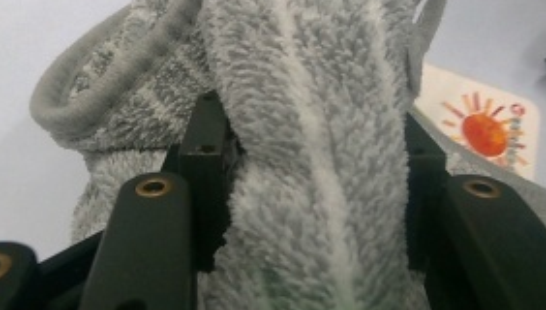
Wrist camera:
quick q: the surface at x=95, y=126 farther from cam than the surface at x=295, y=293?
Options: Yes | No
Yes
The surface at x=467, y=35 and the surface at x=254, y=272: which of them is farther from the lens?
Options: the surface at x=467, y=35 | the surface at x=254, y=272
the surface at x=467, y=35
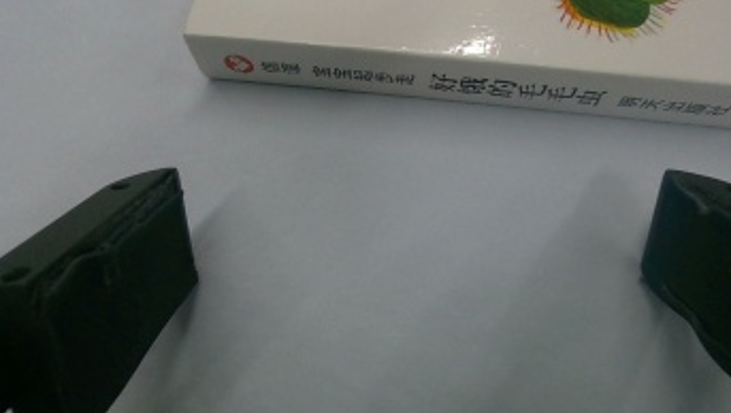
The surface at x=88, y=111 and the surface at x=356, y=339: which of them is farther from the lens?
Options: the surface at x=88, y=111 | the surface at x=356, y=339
the surface at x=88, y=111
